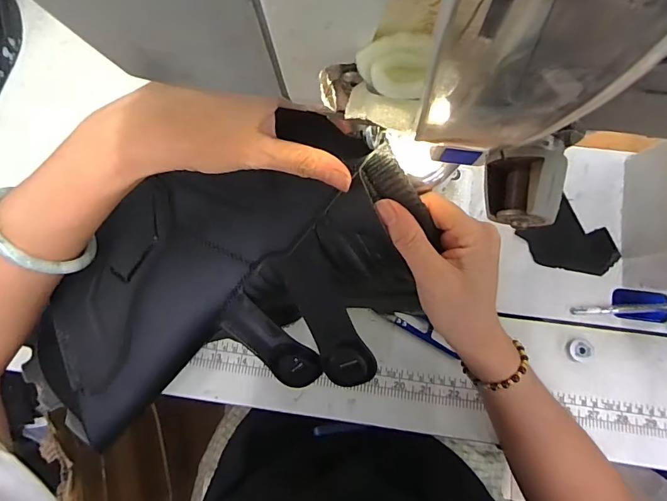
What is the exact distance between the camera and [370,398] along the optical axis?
40.6cm

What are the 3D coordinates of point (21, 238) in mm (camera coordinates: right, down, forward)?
(-170, -6, 232)

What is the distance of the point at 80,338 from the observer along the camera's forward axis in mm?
290

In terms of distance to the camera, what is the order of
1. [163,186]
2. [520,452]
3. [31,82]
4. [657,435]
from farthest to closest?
[31,82] > [657,435] > [520,452] > [163,186]

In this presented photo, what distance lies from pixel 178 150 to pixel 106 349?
152 millimetres

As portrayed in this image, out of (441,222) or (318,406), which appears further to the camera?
(318,406)

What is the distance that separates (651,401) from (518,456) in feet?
0.550

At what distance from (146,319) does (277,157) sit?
5.84 inches

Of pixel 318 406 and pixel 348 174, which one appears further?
pixel 318 406

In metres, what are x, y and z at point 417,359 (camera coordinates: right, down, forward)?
(0.082, 0.106, 0.414)

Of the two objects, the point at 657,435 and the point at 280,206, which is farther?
the point at 657,435

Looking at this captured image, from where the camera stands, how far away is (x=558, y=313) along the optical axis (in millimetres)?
422

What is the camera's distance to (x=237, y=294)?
292mm

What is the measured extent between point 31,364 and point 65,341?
2.72 inches

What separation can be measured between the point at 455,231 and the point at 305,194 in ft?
0.310

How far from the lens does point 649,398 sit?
404mm

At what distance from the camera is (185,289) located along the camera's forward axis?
29.3cm

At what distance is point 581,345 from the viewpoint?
40.9cm

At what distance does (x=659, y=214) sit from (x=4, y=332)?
1.740ft

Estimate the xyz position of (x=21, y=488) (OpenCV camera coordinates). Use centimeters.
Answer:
(-18.0, 13.8, 24.6)

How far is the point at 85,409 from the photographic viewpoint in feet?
0.942

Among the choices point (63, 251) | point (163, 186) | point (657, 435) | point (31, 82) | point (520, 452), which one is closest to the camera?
point (63, 251)

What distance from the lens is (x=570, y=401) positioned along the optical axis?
1.326 ft
